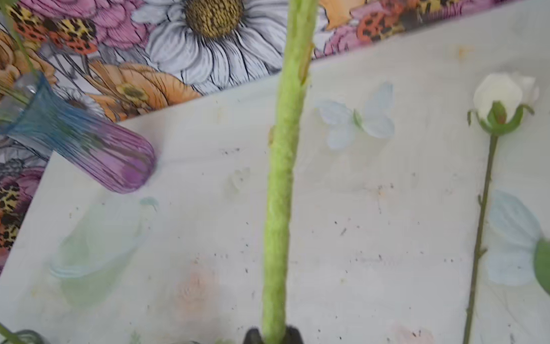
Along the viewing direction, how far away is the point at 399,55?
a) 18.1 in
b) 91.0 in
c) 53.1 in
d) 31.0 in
a) 18.1 in
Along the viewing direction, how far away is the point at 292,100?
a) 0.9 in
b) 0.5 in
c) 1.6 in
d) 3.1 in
d) 3.1 in
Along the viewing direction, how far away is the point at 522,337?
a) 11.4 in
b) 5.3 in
a) 11.4 in
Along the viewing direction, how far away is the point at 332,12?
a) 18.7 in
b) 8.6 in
a) 18.7 in
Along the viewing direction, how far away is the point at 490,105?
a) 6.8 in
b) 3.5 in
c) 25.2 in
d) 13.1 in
d) 13.1 in
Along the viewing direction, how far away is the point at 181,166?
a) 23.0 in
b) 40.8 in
a) 23.0 in
